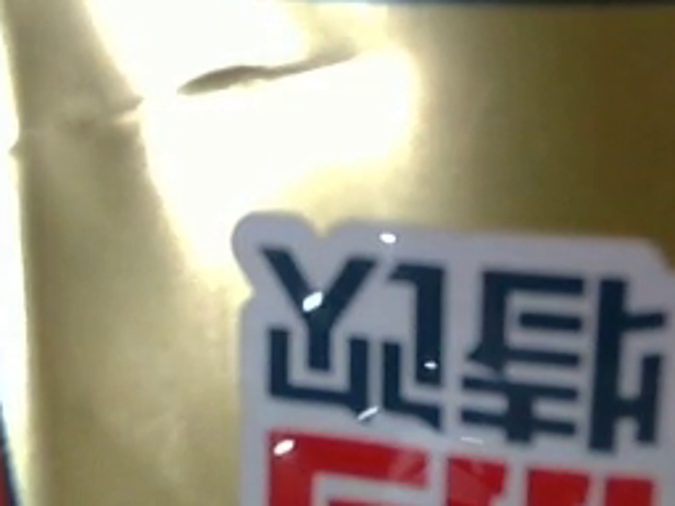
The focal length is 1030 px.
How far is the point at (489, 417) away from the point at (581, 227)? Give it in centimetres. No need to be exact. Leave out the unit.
1
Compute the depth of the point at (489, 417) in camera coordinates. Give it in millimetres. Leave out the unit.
55
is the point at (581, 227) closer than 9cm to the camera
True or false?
True
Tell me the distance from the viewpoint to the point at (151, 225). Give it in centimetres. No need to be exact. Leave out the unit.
5
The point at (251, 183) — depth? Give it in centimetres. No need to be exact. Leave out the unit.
5
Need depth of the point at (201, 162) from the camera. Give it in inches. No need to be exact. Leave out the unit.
2
